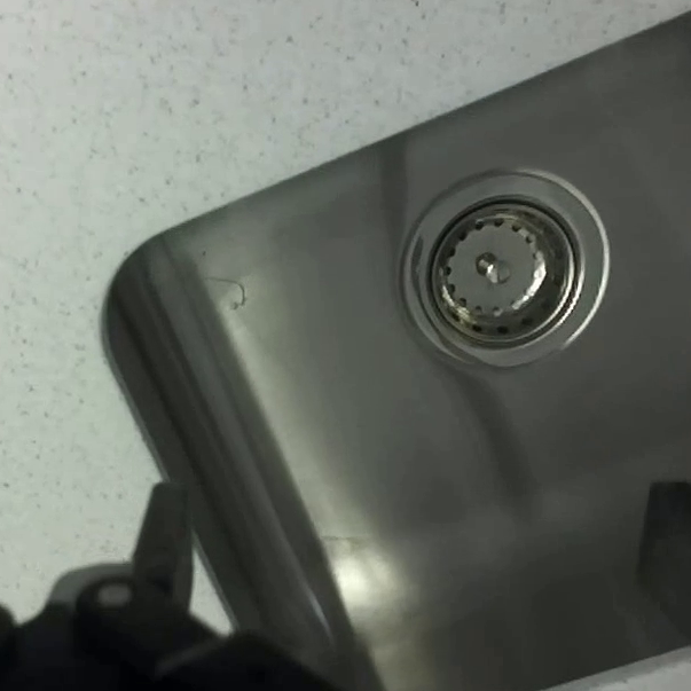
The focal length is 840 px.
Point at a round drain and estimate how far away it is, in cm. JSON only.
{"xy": [508, 246], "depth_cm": 49.5}
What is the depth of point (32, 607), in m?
0.389
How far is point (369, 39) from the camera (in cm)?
30.7
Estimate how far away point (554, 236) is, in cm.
49.0
